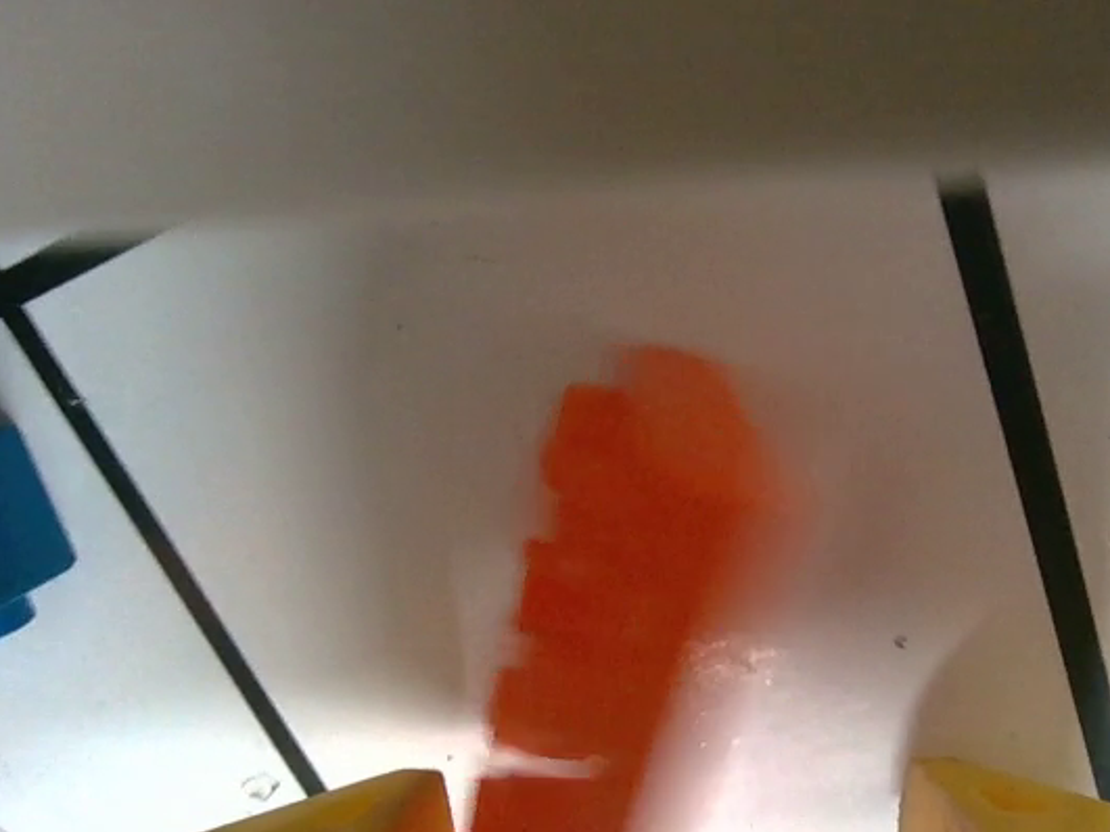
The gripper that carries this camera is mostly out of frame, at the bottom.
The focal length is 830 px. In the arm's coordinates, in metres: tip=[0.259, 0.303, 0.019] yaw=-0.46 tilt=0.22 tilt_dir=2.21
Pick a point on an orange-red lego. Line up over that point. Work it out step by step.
Orange-red lego: pixel (615, 665)
Where the gripper would land: (687, 759)
Error right in the picture ~ -0.008 m
Error up in the picture ~ 0.013 m
Picture right, in the arm's axes = (cos(yaw), sin(yaw)) = (cos(-0.46), sin(-0.46)) = (0.896, -0.444)
Picture up, in the arm's axes = (-sin(yaw), cos(yaw)) = (0.444, 0.896)
Move = error right * picture right + error up * picture up = -0.008 * (0.896, -0.444) + 0.013 * (0.444, 0.896) = (-0.001, 0.015) m
Goal = tip + move = (0.259, 0.303) + (-0.001, 0.015) = (0.258, 0.318) m
Length of the move = sqrt((-0.001)**2 + 0.015**2) = 0.015 m
Lined up before moving (within 0.02 m)? 0.015 < 0.02, so yes
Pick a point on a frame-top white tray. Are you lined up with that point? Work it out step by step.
Frame-top white tray: pixel (657, 80)
Where the gripper would land: (687, 759)
Error right in the picture ~ -0.001 m
Error up in the picture ~ 0.074 m
Picture right, in the arm's axes = (cos(yaw), sin(yaw)) = (cos(-0.46), sin(-0.46)) = (0.896, -0.444)
Picture up, in the arm's axes = (-sin(yaw), cos(yaw)) = (0.444, 0.896)
Move = error right * picture right + error up * picture up = -0.001 * (0.896, -0.444) + 0.074 * (0.444, 0.896) = (0.032, 0.067) m
Goal = tip + move = (0.259, 0.303) + (0.032, 0.067) = (0.291, 0.370) m
Length of the move = sqrt(0.032**2 + 0.067**2) = 0.074 m
Lined up (within 0.02 m)? 0.074 >= 0.02, so no
